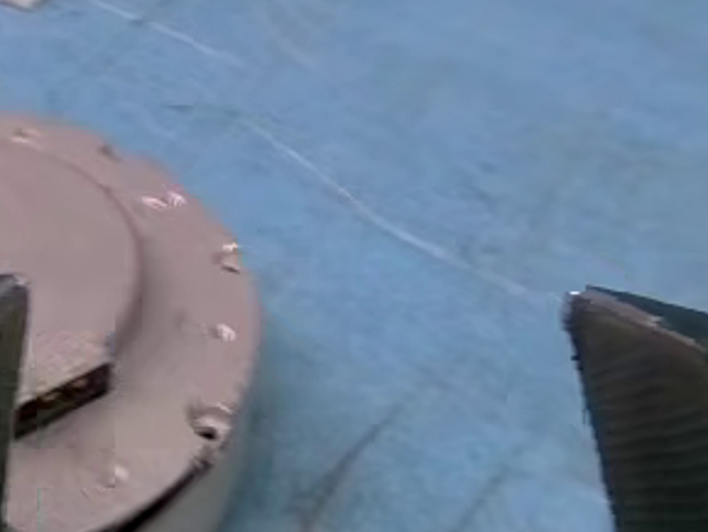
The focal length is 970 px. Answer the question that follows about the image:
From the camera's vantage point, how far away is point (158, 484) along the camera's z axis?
0.138 metres

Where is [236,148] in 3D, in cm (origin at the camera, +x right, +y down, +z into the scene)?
(-2.9, -2.9, 23.5)

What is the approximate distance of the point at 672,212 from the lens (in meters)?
0.233

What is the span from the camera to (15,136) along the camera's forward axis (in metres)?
0.172

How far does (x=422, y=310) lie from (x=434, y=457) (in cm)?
3.4

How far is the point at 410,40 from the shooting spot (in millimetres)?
266

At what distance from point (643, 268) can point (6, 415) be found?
0.533 ft

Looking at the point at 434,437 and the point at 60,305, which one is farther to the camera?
the point at 434,437

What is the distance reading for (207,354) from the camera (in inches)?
6.02

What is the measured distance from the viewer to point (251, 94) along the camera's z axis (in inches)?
9.76

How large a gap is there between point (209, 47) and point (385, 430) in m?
0.121

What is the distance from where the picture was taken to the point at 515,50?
0.266 meters

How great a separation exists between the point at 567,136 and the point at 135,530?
153 millimetres

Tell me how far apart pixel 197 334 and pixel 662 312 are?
79 millimetres

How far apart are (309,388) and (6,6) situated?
0.498 ft

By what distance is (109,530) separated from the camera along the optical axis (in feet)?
0.439

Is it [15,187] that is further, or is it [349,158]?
[349,158]

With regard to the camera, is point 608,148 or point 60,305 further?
point 608,148

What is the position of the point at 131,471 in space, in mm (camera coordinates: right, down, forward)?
(-32, 30, 138)

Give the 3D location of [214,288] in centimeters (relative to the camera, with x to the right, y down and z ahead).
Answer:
(-2.4, 0.4, 16.2)

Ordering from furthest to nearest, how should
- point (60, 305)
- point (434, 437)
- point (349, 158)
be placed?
point (349, 158) → point (434, 437) → point (60, 305)

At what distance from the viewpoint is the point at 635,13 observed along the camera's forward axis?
28.1 cm

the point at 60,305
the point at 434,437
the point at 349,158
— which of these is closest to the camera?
the point at 60,305
